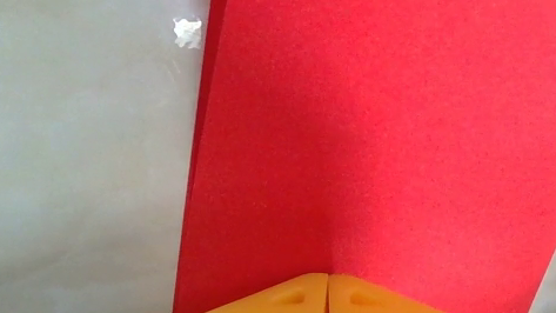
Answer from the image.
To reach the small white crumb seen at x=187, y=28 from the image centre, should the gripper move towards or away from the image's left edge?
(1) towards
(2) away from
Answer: (1)
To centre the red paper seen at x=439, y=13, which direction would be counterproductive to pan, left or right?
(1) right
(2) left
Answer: (2)
